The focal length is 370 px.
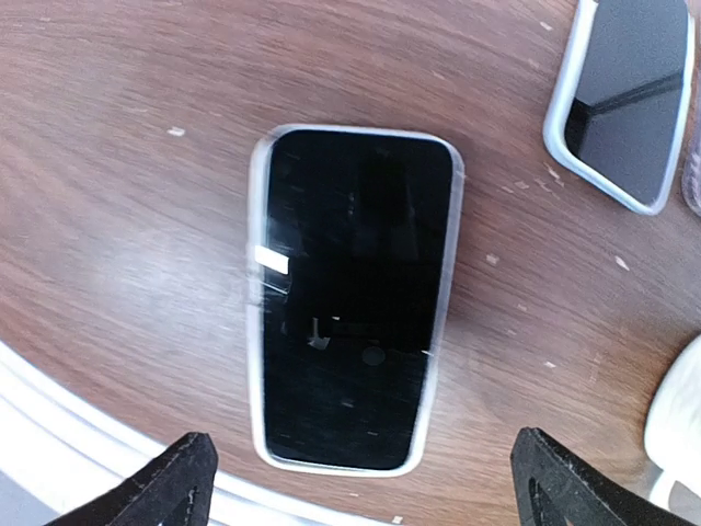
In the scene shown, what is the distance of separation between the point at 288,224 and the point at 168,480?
95 millimetres

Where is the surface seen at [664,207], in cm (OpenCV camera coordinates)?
(16.9, -2.9, 15.3)

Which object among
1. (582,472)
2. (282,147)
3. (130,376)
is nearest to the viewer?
(582,472)

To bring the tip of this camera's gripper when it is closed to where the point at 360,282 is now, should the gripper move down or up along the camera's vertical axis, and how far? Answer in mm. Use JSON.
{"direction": "up", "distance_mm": 46}

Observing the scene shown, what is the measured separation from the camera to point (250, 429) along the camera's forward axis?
0.538ft

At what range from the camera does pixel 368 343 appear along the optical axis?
0.14 metres

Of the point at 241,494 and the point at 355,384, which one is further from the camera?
the point at 241,494

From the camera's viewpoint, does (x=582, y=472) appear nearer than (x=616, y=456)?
Yes

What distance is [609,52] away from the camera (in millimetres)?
132

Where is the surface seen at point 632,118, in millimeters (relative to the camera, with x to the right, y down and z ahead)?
(134, -69, 137)

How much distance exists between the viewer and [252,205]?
0.492ft

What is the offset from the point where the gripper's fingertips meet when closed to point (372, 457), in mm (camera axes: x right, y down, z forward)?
(6, 35, 61)

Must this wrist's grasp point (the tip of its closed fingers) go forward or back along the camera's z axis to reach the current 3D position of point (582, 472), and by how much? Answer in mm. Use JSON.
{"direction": "back", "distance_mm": 30}

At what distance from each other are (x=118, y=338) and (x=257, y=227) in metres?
0.10

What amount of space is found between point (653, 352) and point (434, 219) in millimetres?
163

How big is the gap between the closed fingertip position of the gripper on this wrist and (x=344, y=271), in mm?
69

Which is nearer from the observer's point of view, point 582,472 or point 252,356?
point 582,472

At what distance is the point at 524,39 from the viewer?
141 mm

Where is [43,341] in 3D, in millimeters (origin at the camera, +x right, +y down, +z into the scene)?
(-179, 46, 156)

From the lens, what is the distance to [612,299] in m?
0.16

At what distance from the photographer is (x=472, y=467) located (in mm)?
170

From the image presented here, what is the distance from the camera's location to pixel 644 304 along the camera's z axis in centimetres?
16.0

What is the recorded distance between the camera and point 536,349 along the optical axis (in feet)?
0.53

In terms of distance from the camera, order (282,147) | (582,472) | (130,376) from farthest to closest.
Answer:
(130,376) > (282,147) > (582,472)

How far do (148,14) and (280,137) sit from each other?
0.11m

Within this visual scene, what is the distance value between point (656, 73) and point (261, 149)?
0.20 metres

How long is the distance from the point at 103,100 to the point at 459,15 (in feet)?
0.57
